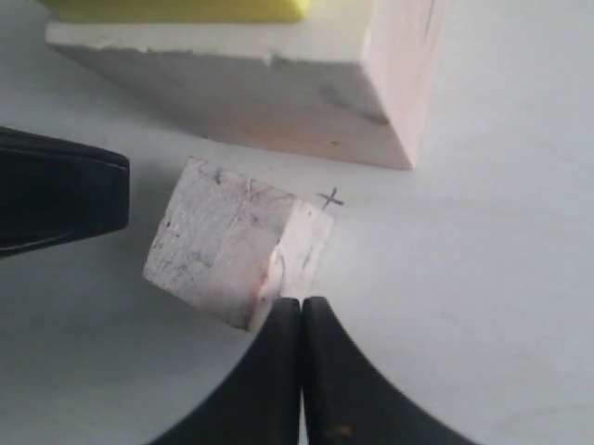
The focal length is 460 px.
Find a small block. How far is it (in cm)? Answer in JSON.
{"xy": [238, 245], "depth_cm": 12.6}
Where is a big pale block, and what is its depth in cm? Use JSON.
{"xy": [332, 85], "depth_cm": 9.2}
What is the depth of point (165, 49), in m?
0.095
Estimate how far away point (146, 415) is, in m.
0.175
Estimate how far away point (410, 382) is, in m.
0.143
